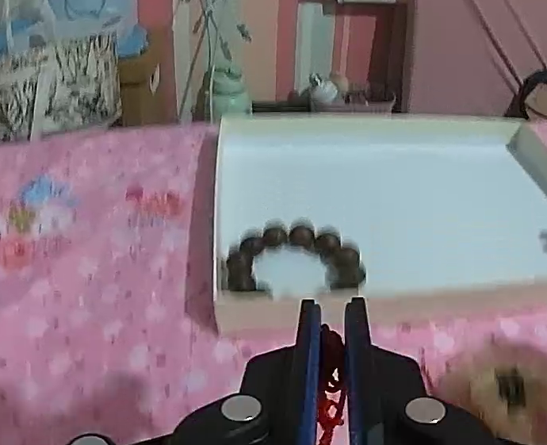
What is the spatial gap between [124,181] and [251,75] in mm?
775

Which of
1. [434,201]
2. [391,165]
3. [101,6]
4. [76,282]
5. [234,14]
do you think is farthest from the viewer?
[234,14]

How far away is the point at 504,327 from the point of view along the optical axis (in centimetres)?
30.3

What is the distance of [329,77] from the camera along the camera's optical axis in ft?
3.78

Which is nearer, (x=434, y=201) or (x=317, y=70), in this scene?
(x=434, y=201)

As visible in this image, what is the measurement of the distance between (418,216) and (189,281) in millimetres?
194

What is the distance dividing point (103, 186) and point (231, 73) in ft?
2.30

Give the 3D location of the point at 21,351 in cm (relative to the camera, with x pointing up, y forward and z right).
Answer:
(-8.3, 27.5, -16.1)

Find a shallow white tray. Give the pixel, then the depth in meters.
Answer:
(491, 297), 0.297 meters

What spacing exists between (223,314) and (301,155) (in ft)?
0.73

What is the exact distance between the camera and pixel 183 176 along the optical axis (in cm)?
43.9

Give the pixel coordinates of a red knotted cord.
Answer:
(332, 388)

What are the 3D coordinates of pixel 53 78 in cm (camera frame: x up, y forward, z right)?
(20.7, 65.5, -33.1)

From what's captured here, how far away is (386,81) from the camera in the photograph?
1.17 meters

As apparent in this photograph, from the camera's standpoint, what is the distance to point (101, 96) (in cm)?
70.6

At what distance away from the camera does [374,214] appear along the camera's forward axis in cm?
40.0

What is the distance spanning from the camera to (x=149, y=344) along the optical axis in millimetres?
292

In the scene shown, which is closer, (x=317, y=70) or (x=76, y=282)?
(x=76, y=282)

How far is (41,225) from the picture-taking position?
1.215ft
